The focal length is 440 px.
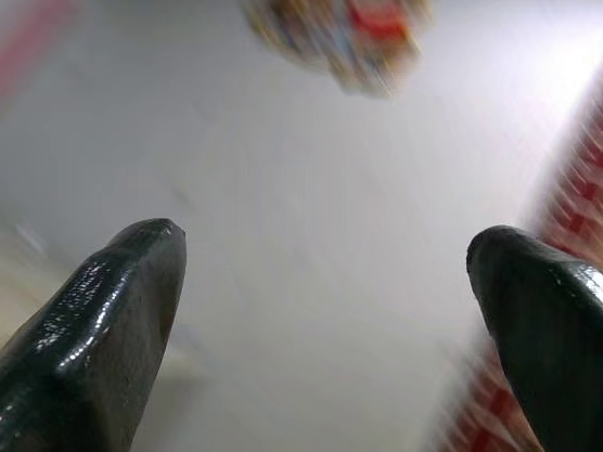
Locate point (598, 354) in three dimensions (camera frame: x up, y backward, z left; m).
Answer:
(-0.018, -0.063, -0.043)

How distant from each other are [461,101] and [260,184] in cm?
42.5

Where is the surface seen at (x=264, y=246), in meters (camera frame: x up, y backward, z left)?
(-0.037, -0.801, 0.069)

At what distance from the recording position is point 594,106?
0.851 m

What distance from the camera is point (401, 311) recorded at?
0.779 m

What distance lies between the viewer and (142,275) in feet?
0.238

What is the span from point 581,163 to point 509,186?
15.2cm

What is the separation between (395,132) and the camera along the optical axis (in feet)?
2.740

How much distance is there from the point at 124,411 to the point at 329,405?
2.514ft

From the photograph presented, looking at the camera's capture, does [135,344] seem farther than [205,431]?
No

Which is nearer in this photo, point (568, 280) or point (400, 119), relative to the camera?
point (568, 280)

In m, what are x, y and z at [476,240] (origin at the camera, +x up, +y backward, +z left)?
(-0.003, -0.102, -0.041)

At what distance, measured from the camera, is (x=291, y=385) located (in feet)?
2.560

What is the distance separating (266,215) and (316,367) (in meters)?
0.289

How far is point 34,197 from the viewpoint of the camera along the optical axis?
2.751ft

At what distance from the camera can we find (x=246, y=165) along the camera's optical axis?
0.831 m

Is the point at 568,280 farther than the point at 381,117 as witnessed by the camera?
No

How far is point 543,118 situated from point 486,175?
0.554 ft

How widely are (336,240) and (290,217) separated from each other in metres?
0.096

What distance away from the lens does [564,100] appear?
33.47 inches

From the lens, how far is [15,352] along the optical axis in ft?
0.188
